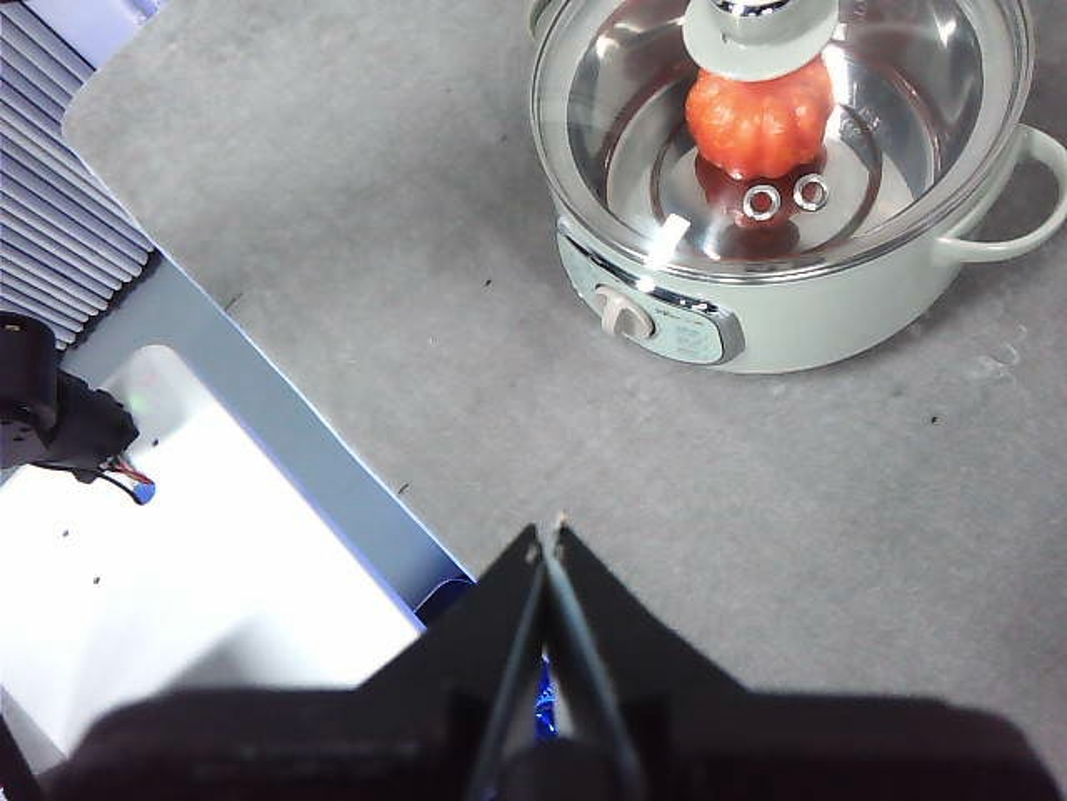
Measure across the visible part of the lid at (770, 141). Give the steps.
True span: about 22.7 cm
Endpoints: (537, 141), (1009, 141)
Span in the image = 1009 - 537 = 472 px
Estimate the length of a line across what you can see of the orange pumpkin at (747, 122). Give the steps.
True span: about 7.1 cm
Endpoints: (691, 129), (828, 114)
Span in the image = sqrt((828 - 691)^2 + (129 - 114)^2) = 138 px
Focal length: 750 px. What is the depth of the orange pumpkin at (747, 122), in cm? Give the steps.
Distance = focal length * true span / span in the image = 750 * 7.1 / 138 = 38.6 cm
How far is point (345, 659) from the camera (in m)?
0.472
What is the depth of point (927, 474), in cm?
42.5
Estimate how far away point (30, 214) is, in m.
1.486
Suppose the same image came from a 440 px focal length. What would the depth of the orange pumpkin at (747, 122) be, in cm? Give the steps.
Distance = focal length * true span / span in the image = 440 * 7.1 / 138 = 22.6 cm
